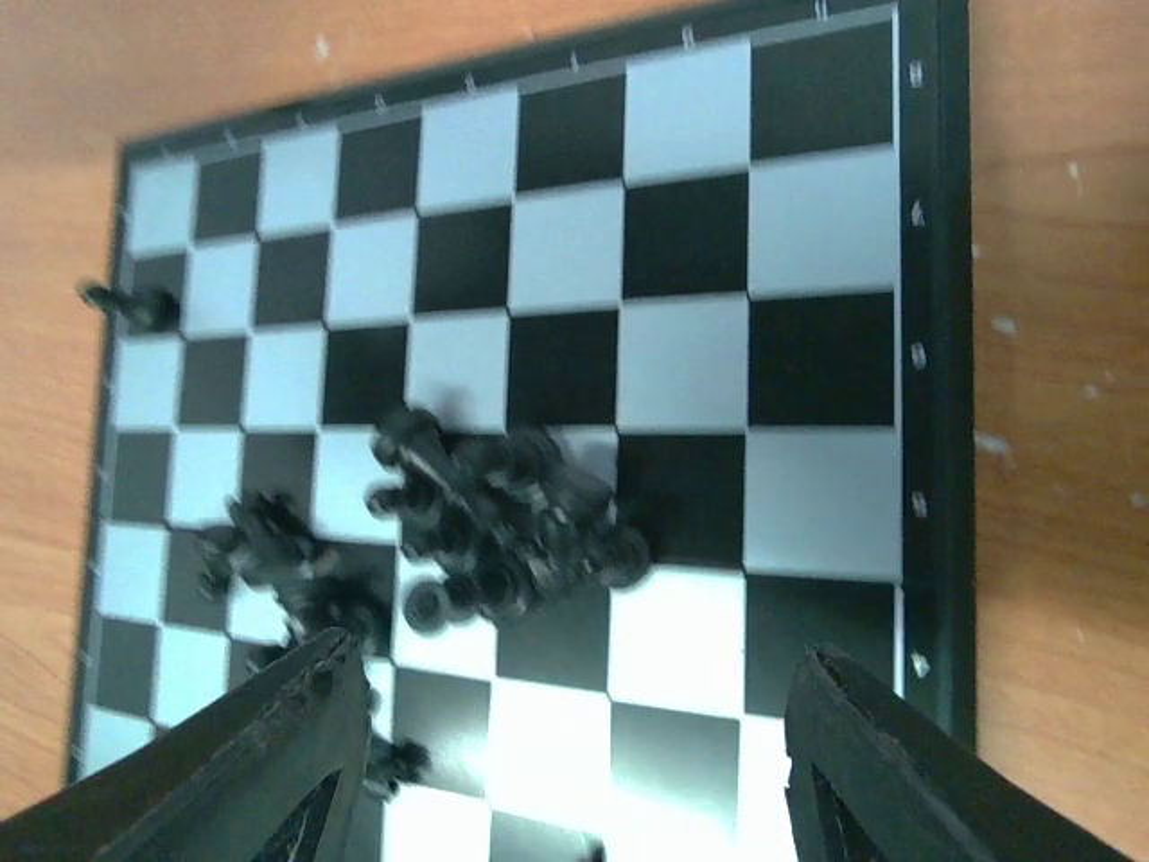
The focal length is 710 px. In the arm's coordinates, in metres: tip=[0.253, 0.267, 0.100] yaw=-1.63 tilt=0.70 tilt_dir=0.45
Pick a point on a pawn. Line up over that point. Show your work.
Pawn: pixel (149, 309)
Spot straight below the gripper: (707, 600)
Error right in the image ~ -0.188 m
Error up in the image ~ 0.091 m
Image right, in the arm's axes = (cos(yaw), sin(yaw)) = (cos(-1.63), sin(-1.63)) = (-0.059, -0.998)
Image up, in the arm's axes = (-sin(yaw), cos(yaw)) = (0.998, -0.059)
Move = error right * image right + error up * image up = -0.188 * (-0.059, -0.998) + 0.091 * (0.998, -0.059) = (0.102, 0.182) m
Goal = tip + move = (0.253, 0.267) + (0.102, 0.182) = (0.355, 0.449) m
Distance to move = sqrt(0.102**2 + 0.182**2) = 0.209 m
Lined up already (within 0.02 m)? 0.209 >= 0.02, so no
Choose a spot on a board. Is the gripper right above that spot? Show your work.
Board: pixel (668, 241)
Spot straight below the gripper: (707, 600)
Error right in the image ~ -0.006 m
Error up in the image ~ 0.087 m
Image right, in the arm's axes = (cos(yaw), sin(yaw)) = (cos(-1.63), sin(-1.63)) = (-0.059, -0.998)
Image up, in the arm's axes = (-sin(yaw), cos(yaw)) = (0.998, -0.059)
Move = error right * image right + error up * image up = -0.006 * (-0.059, -0.998) + 0.087 * (0.998, -0.059) = (0.087, 0.001) m
Goal = tip + move = (0.253, 0.267) + (0.087, 0.001) = (0.340, 0.268) m
Distance to move = sqrt(0.087**2 + 0.001**2) = 0.087 m
Lined up (within 0.02 m)? 0.087 >= 0.02, so no
